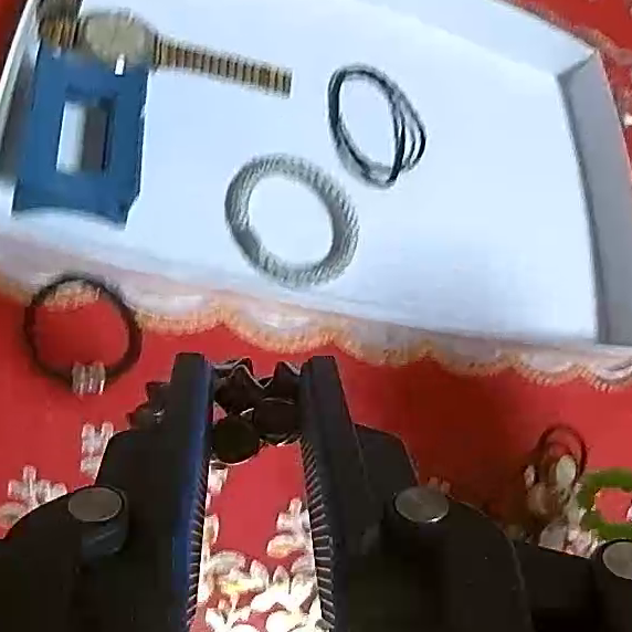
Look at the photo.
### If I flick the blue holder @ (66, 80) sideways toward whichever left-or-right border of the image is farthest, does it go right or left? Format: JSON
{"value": "right"}

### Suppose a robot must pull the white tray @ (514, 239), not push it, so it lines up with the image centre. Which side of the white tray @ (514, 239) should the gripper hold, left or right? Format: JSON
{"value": "left"}

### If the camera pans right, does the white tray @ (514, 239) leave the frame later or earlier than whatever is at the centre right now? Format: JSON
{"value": "later"}

